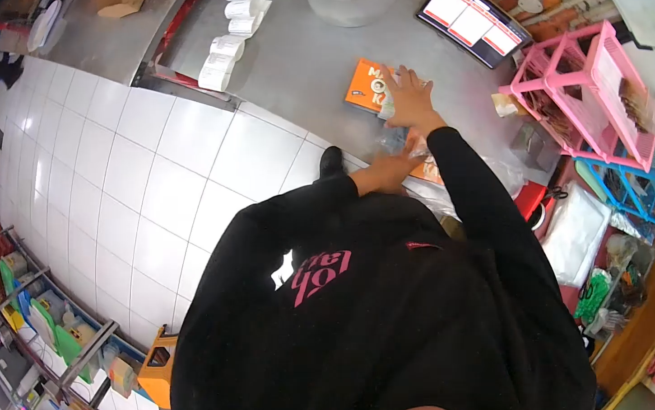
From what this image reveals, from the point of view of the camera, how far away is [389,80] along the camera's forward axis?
0.53 m

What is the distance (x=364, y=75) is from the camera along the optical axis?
561 mm

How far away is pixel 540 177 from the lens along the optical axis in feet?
2.02

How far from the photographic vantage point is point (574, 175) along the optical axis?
23.52 inches

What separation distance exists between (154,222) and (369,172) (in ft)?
5.17

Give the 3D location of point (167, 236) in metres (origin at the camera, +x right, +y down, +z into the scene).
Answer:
(-1.002, 0.161, 1.520)

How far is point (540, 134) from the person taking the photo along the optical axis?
61.7 centimetres

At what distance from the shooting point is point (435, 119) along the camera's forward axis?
472 mm

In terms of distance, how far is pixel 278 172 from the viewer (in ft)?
4.80

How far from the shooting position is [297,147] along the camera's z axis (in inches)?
56.55

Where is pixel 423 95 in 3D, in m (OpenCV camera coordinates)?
(0.179, -0.217, 0.486)

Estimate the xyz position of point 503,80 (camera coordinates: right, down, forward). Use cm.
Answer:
(45.9, -35.9, 59.2)

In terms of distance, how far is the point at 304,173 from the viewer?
1.46 m
